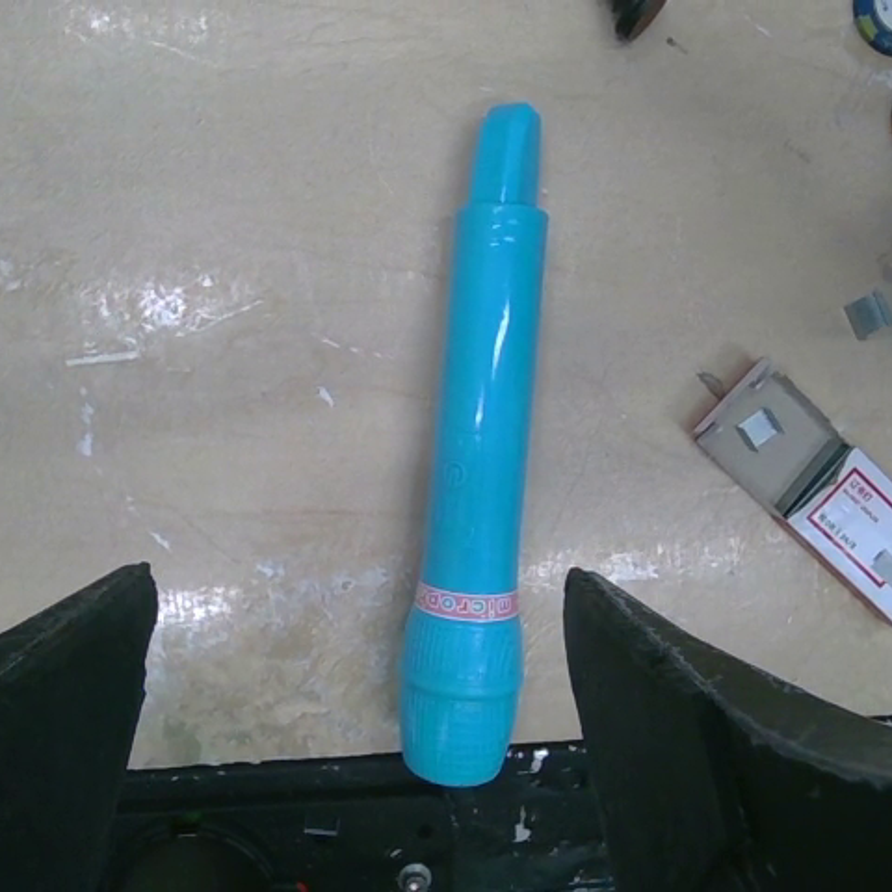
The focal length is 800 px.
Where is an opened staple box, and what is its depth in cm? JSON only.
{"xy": [820, 491], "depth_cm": 30.2}
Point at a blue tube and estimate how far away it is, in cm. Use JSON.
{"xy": [487, 428], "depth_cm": 26.9}
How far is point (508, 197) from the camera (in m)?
0.26
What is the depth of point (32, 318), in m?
0.29
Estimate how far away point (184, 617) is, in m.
0.30
